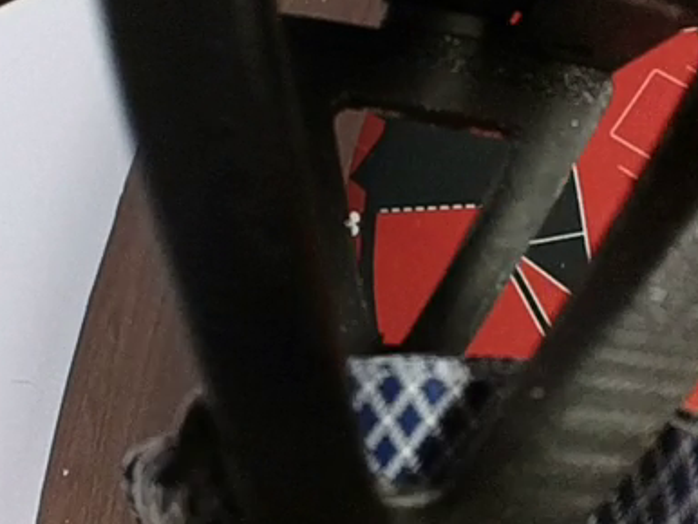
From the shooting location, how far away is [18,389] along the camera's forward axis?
1.563 ft

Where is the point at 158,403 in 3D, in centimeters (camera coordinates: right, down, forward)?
(-14.1, 10.4, 42.7)

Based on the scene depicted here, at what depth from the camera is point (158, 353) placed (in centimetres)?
43.6

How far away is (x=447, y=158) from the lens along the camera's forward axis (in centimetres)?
33.8

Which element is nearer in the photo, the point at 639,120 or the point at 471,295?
the point at 471,295

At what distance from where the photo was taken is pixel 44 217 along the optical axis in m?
0.463

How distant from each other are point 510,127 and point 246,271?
0.236 feet

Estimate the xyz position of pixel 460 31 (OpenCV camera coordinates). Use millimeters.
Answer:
(19, -40, 100)

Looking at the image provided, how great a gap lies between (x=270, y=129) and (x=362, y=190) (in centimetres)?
32.8

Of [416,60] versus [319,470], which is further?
[416,60]

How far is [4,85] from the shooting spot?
16.00 inches

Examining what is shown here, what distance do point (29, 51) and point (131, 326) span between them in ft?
0.760

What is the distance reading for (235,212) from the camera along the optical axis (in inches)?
1.62

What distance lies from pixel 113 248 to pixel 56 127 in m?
0.113

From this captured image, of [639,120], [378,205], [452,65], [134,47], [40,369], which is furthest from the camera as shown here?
[40,369]

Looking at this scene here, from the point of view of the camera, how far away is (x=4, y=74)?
1.323ft

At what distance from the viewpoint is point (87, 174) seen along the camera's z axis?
48.6 cm

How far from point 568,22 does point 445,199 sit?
0.804 feet

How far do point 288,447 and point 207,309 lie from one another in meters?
0.013

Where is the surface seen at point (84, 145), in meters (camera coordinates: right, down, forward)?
(-0.225, -0.096, 0.475)

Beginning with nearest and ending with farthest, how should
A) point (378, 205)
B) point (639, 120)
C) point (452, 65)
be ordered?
point (452, 65) < point (639, 120) < point (378, 205)

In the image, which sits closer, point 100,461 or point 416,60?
point 416,60

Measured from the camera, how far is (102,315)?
1.593ft
